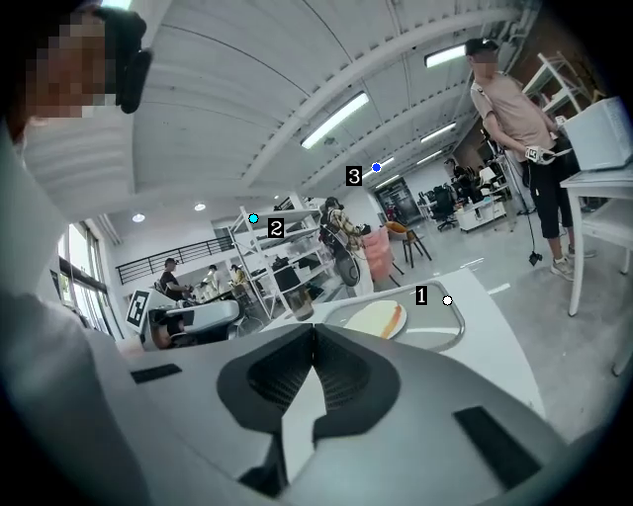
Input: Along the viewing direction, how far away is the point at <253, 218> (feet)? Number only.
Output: 7.2
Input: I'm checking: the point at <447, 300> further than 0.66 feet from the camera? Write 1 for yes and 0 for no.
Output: 1
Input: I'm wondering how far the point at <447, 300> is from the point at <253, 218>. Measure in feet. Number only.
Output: 7.7
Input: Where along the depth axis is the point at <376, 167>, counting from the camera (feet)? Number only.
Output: 13.6
